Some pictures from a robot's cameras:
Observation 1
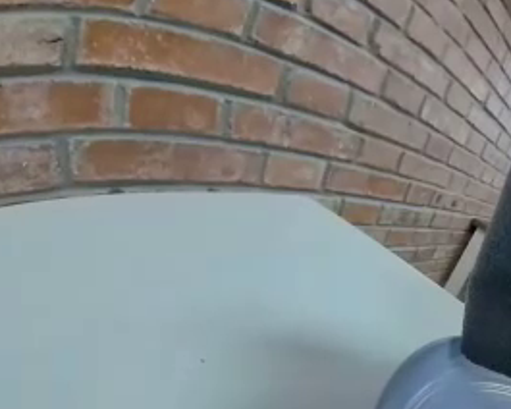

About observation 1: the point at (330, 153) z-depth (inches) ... 19.3
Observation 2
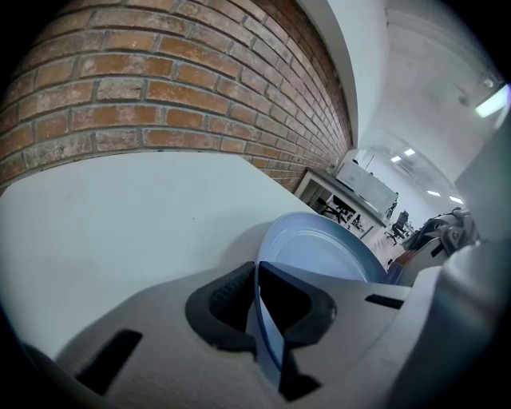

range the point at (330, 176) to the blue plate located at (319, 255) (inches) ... 48.2
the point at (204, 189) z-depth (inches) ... 8.4
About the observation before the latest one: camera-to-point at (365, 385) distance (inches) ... 5.5
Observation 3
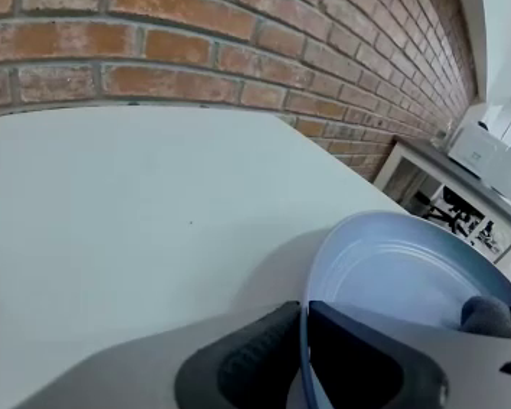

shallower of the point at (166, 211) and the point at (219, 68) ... point at (166, 211)
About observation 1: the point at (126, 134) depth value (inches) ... 13.8
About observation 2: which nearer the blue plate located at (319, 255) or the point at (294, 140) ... blue plate located at (319, 255)
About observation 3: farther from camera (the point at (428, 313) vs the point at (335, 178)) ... point at (335, 178)
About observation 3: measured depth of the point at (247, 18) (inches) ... 12.1
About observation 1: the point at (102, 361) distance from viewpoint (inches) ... 5.6
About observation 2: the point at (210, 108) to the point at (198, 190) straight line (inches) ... 10.5
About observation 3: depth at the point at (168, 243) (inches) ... 6.0
